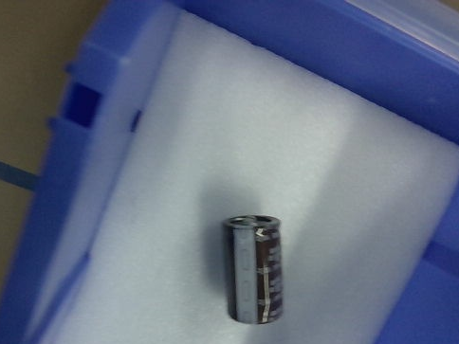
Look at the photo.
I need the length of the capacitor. about 0.060 m
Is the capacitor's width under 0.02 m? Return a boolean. false
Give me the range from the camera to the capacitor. about 0.231 m
